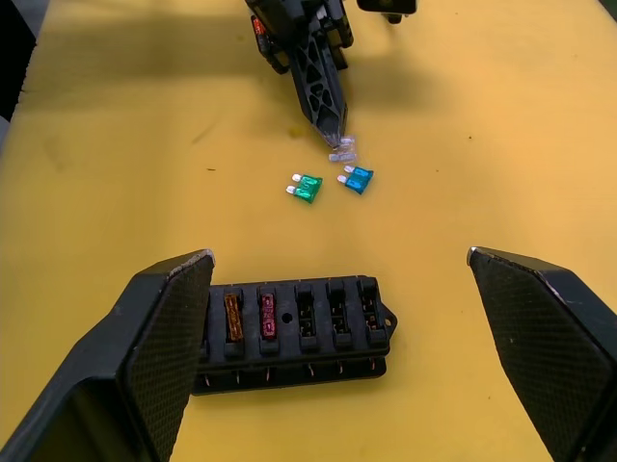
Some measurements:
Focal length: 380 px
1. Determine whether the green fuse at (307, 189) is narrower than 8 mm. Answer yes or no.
no
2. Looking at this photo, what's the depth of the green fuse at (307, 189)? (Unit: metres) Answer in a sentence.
In this image, the depth of the green fuse at (307, 189) is roughly 0.232 m.
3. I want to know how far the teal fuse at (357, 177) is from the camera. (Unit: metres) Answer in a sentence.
Seen from the camera, the teal fuse at (357, 177) lies at a depth of 0.238 m.
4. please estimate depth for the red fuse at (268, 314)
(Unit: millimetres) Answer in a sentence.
Along the camera's viewing axis, the red fuse at (268, 314) is 164 mm out.
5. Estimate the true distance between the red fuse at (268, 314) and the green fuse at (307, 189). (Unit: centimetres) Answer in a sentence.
The distance of the red fuse at (268, 314) from the green fuse at (307, 189) is about 9.3 cm.
